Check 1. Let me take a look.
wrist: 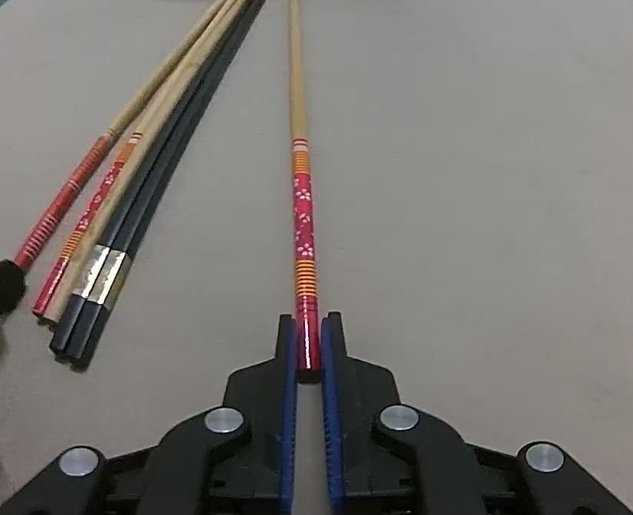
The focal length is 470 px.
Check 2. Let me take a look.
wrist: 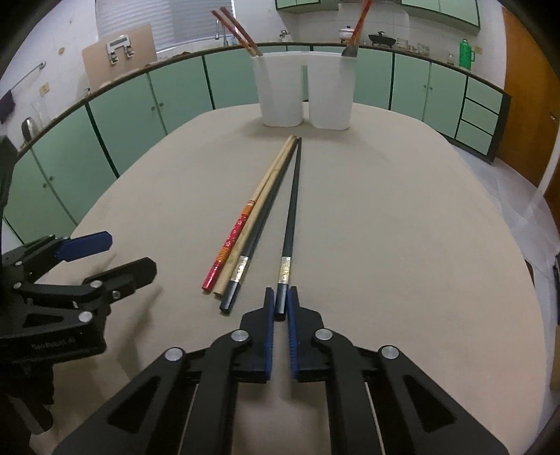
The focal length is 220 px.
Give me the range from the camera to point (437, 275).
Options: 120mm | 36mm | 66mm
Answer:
120mm
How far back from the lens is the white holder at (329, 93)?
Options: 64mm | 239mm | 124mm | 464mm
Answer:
239mm
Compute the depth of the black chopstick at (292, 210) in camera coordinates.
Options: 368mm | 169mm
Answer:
169mm
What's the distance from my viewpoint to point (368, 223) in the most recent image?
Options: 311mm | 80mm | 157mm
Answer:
157mm
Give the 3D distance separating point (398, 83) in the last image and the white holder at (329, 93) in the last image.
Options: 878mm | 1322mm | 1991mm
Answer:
1991mm
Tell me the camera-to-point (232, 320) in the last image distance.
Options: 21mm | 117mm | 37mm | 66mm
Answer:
117mm
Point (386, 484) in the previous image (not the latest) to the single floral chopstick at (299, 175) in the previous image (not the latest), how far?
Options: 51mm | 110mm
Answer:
110mm
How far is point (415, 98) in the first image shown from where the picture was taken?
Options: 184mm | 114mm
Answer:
184mm
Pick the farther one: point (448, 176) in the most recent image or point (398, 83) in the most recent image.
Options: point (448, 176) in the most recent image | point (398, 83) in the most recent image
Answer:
point (398, 83) in the most recent image
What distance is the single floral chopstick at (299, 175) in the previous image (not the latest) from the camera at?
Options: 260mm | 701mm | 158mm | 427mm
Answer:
158mm
